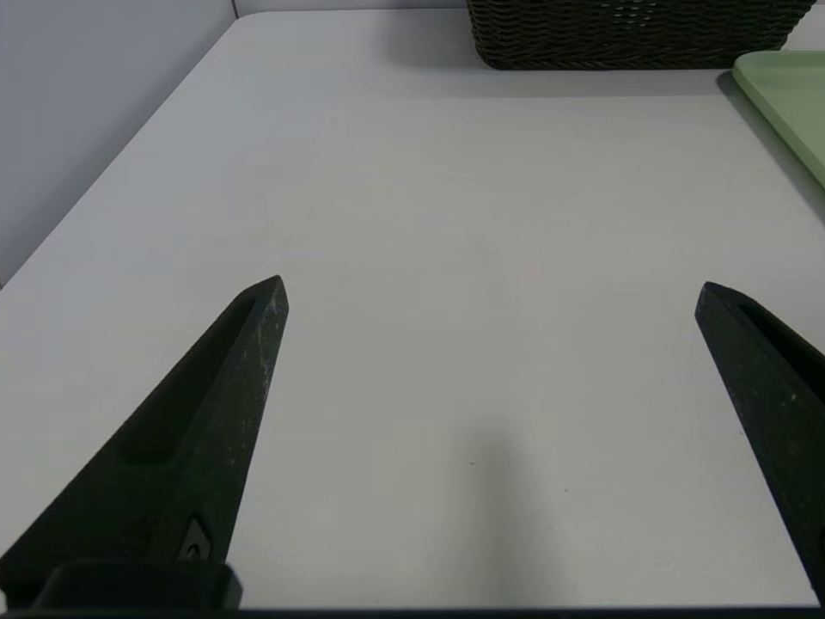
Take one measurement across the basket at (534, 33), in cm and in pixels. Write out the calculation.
Actual size ~ 23.6 cm
Opposite edges: (473, 34), (787, 34)
Size in pixels = 787 - 473 = 314 px
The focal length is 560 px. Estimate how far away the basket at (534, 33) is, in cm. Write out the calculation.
Depth = focal length * actual size / size in pixels = 560 * 23.6 / 314 = 42.1 cm
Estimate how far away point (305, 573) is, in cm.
16.8
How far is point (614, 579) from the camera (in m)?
0.17
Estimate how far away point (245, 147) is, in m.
0.36
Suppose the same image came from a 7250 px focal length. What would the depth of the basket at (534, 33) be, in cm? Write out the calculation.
Depth = focal length * actual size / size in pixels = 7250 * 23.6 / 314 = 544.9 cm
